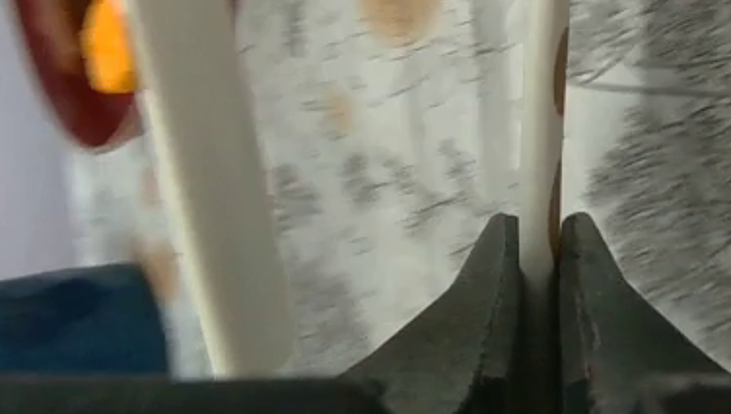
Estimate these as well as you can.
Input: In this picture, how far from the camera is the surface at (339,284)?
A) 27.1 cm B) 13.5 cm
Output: A
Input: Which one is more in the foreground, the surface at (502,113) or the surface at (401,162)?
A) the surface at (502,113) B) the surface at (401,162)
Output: A
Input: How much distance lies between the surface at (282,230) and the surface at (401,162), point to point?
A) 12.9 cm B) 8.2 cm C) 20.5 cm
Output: B
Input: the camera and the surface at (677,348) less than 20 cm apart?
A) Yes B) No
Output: A
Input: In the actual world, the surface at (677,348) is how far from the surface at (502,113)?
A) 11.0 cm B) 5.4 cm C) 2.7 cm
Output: A
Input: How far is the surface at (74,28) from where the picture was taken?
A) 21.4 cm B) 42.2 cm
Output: B
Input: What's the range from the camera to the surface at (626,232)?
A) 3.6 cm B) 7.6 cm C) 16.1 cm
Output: C
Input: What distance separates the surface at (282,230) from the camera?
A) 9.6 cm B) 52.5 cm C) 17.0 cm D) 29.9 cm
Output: D
